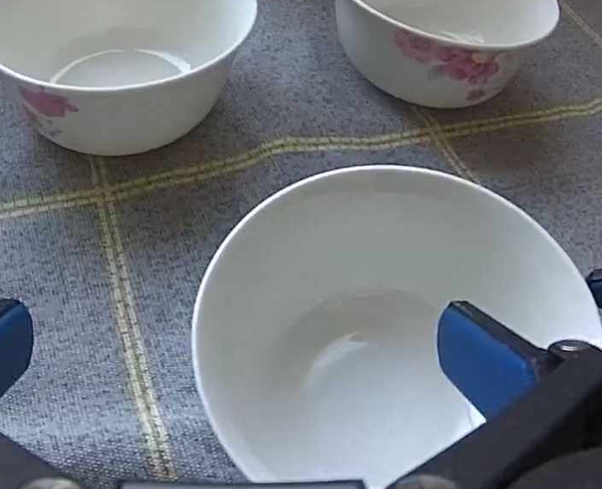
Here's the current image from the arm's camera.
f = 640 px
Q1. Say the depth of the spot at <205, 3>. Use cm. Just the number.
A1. 25.9

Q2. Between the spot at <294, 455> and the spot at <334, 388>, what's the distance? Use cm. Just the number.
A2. 2.8

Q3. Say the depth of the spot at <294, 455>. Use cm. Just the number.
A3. 17.9

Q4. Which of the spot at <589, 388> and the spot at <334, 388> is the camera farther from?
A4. spot at <334, 388>

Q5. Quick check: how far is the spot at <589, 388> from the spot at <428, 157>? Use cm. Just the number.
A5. 19.7

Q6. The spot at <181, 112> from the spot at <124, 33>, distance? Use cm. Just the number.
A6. 7.8

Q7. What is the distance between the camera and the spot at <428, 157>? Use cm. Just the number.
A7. 27.1

